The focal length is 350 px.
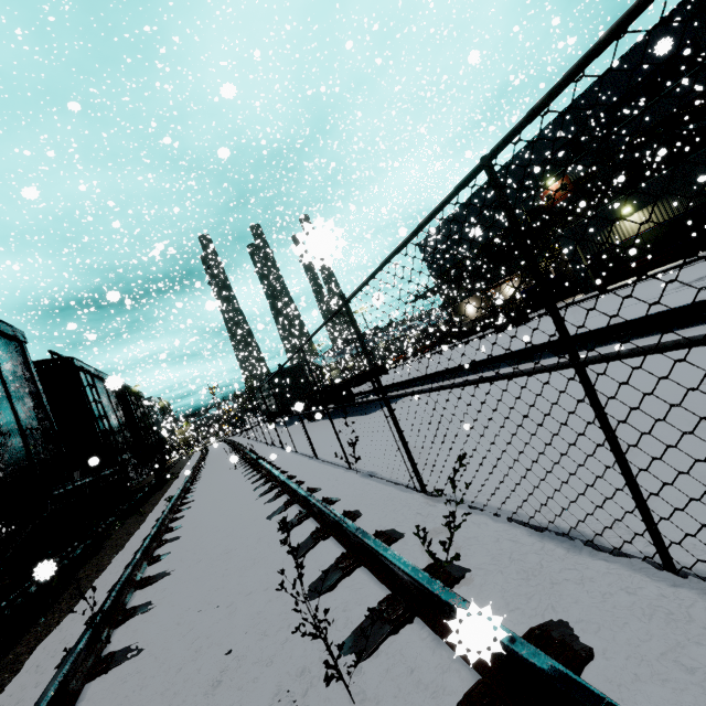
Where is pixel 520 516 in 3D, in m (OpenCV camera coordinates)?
(1.15, 1.13, 2.44)

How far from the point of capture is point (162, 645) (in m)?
2.59

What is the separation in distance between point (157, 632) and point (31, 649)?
2.35 metres

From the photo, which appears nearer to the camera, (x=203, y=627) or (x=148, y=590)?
(x=203, y=627)

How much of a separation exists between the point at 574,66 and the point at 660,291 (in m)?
15.3

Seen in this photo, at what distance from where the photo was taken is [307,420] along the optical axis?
77.4ft

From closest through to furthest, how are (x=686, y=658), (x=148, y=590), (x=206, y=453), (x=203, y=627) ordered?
(x=686, y=658) < (x=203, y=627) < (x=148, y=590) < (x=206, y=453)

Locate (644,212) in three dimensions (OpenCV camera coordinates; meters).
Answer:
(17.51, -8.44, 21.19)

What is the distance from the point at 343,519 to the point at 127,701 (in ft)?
5.51

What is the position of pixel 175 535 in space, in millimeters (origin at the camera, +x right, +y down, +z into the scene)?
(-2810, 2897, 5602)

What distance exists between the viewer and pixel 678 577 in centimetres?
151

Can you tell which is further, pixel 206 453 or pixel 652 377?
pixel 206 453

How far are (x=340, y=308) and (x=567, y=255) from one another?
1099 inches

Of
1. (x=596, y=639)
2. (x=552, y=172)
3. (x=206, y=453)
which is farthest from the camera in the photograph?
(x=552, y=172)

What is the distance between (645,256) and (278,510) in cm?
2710

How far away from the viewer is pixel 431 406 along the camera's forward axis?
10.1m

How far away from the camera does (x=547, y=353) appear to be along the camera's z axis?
35.5ft

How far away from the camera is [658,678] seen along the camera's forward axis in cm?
115

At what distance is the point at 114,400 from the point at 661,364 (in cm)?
1612

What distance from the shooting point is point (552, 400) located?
601 cm

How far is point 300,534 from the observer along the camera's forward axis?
3.61 metres

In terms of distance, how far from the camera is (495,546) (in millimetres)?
2162

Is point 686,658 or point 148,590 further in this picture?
point 148,590
